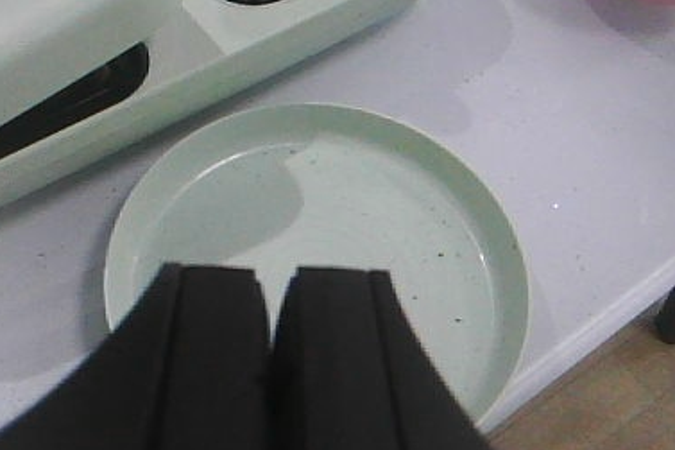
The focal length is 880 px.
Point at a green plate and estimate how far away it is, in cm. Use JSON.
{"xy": [273, 189], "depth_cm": 42.6}
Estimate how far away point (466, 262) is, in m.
0.404
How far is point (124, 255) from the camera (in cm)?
38.9
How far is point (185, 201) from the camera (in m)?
0.417
